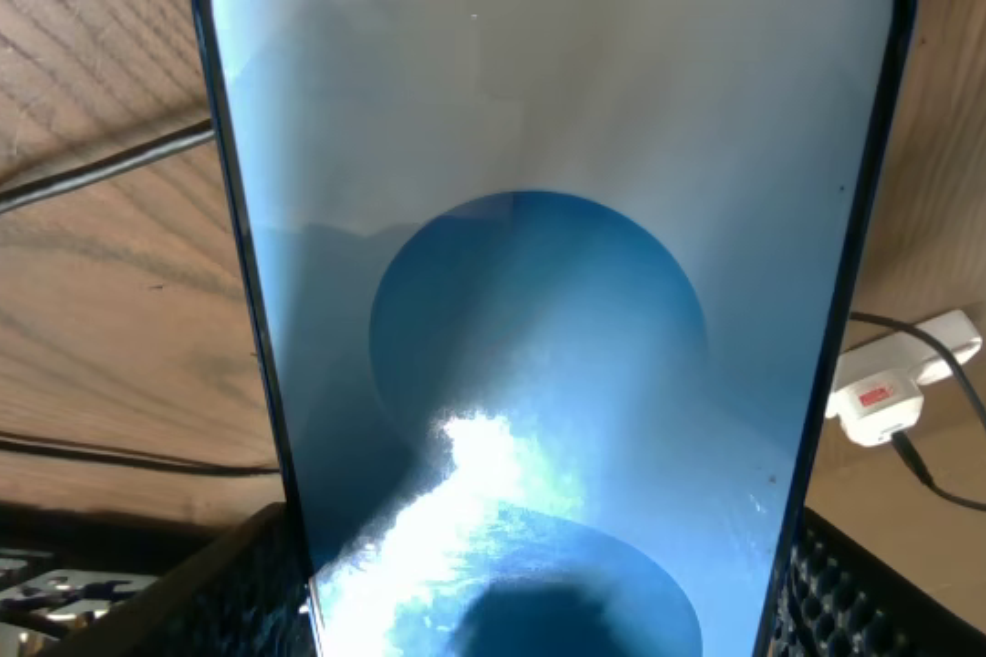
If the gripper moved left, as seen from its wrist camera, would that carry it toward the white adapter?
No
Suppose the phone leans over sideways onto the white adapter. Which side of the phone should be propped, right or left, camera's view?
Right
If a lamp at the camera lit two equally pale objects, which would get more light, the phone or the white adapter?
The phone
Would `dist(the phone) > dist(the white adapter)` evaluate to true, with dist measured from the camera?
No
